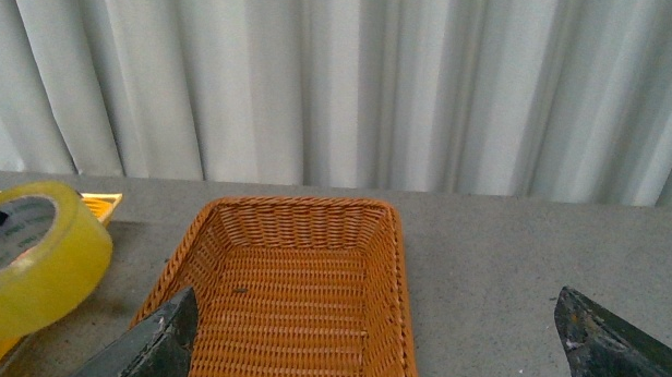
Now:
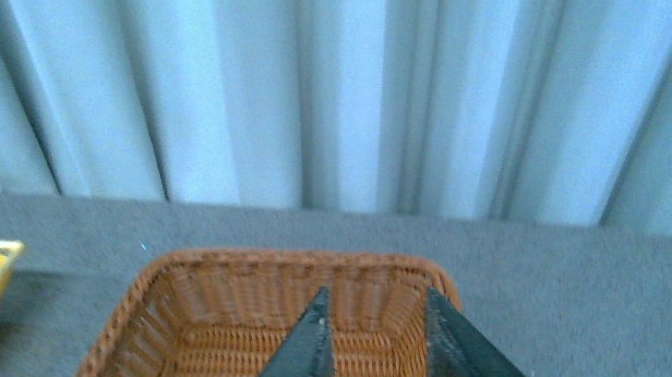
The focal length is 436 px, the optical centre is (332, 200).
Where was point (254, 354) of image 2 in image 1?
[274, 260]
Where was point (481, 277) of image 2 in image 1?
[426, 224]
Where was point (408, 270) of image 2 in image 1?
[371, 207]
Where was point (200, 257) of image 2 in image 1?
[238, 201]
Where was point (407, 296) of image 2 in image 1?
[371, 224]
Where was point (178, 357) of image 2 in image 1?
[225, 262]
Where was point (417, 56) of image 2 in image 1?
[382, 75]
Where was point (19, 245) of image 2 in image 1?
[120, 196]
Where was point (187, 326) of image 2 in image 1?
[229, 246]
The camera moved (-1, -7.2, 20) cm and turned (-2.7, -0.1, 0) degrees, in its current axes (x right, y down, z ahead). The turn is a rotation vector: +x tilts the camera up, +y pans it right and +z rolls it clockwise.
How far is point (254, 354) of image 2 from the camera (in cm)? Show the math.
Same point in image 1: (274, 260)
Lens distortion: small
Corrected for the turn = (274, 260) rotated by (2.7, 0.1, 0) degrees = (275, 239)
Shift in y = 239 − 354 = -115 px
Pixels from centre = 239 − 200 = 39 px
Depth = (focal length × move down − pixels from centre × move ahead) ÷ shift = (436 × (-7.2) − 39 × 20) ÷ (-115) = (-3139.2 − 780) ÷ (-115) = -3919.2 ÷ (-115) = 34.1 cm
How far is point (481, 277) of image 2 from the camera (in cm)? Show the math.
Same point in image 1: (426, 224)
Lens distortion: small
Corrected for the turn = (426, 224) rotated by (2.7, 0.1, 0) degrees = (427, 203)
Shift in y = 203 − 277 = -74 px
Pixels from centre = 203 − 200 = 3 px
Depth = (focal length × move down − pixels from centre × move ahead) ÷ shift = (436 × (-7.2) − 3 × 20) ÷ (-74) = (-3139.2 − 60) ÷ (-74) = -3199.2 ÷ (-74) = 43.2 cm
